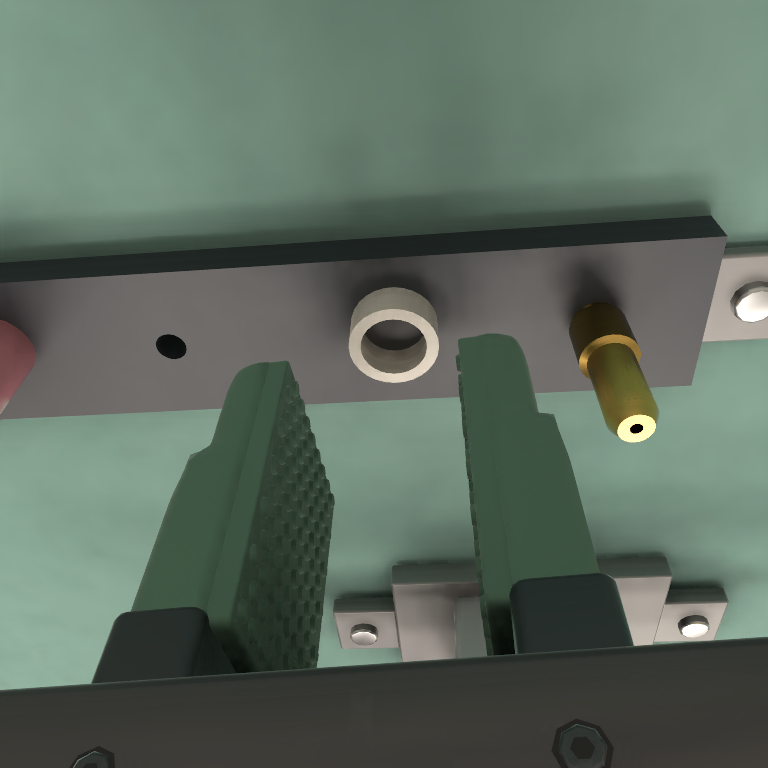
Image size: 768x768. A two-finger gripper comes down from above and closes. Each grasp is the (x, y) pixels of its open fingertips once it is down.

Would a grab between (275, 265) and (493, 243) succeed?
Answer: No

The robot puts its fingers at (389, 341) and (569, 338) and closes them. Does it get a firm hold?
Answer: No

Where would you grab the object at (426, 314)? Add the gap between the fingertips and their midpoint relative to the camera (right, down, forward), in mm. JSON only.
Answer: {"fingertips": [[302, 325], [483, 330]], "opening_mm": 41, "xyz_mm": [2, -13, 158]}

